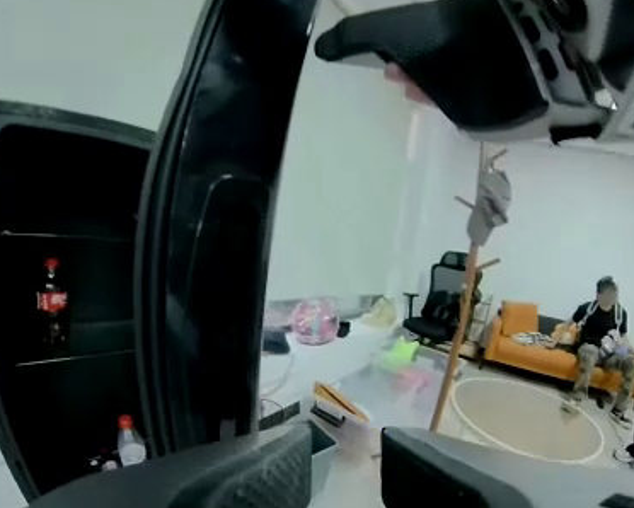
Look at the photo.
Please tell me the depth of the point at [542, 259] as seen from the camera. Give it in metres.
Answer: 2.41
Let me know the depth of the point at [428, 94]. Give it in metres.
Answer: 0.10
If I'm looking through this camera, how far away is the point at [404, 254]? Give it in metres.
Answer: 2.33
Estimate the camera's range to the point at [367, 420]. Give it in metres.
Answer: 0.88
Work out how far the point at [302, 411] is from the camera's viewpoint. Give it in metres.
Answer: 1.12
